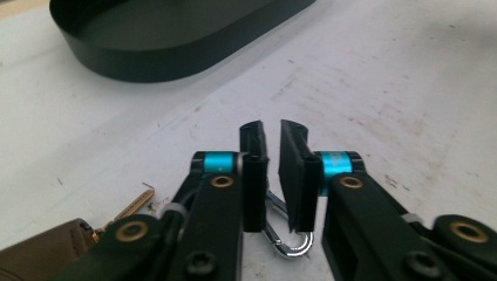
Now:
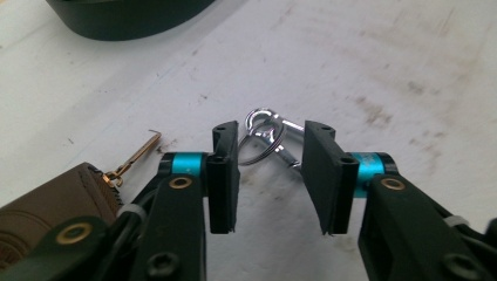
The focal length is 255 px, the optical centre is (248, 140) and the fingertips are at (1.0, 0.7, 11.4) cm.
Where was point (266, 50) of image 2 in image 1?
[265, 120]
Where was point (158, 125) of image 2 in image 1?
[153, 180]
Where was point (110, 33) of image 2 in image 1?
[118, 74]
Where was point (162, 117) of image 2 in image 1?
[157, 172]
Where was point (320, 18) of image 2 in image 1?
[316, 97]
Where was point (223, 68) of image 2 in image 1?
[222, 130]
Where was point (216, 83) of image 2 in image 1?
[214, 145]
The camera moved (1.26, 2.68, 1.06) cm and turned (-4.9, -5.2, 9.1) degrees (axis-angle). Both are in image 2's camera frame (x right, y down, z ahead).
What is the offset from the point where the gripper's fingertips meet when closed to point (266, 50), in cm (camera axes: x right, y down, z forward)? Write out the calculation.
Same point in image 1: (265, 120)
Lens distortion: small
Without the rotation = (265, 120) rotated by (4.9, 5.2, -9.1) degrees = (283, 93)
Shift in y = 93 - 50 = 43 px
Pixels from centre = 93 - 140 = -47 px
Depth = (focal length * move down - pixels from centre * move ahead) / shift = (255 * 2.68 - (-47) * 1.06) / 43 = (683.4 - (-49.82)) / 43 = 733.22 / 43 = 17.1 cm
Right of the camera = (x - centre x) * depth / focal length = (266 - 248) * 17.1 / 255 = 1.2 cm
Down from the camera = (y - centre y) * depth / focal length = (50 - 140) * 17.1 / 255 = -6.0 cm
Offset = (right, down, depth) - fingertips = (1.2, -6.0, 17.1) - (1.0, 0.7, 11.4) = (0.2, -6.7, 5.7) cm
Between the fingers? no
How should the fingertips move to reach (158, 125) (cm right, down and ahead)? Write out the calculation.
Same point in image 1: (153, 180)
Lens distortion: small
Without the rotation = (153, 180) rotated by (4.9, 5.2, -9.1) degrees = (185, 169)
Shift in y = 169 - 125 = 44 px
Pixels from centre = 169 - 140 = 29 px
Depth = (focal length * move down - pixels from centre * move ahead) / shift = (255 * 2.68 - 29 * 1.06) / 44 = (683.4 - 30.74) / 44 = 652.66 / 44 = 14.8 cm
Right of the camera = (x - centre x) * depth / focal length = (158 - 248) * 14.8 / 255 = -5.2 cm
Down from the camera = (y - centre y) * depth / focal length = (125 - 140) * 14.8 / 255 = -0.9 cm
Offset = (right, down, depth) - fingertips = (-5.2, -0.9, 14.8) - (1.0, 0.7, 11.4) = (-6.2, -1.6, 3.4) cm
Between the fingers? no
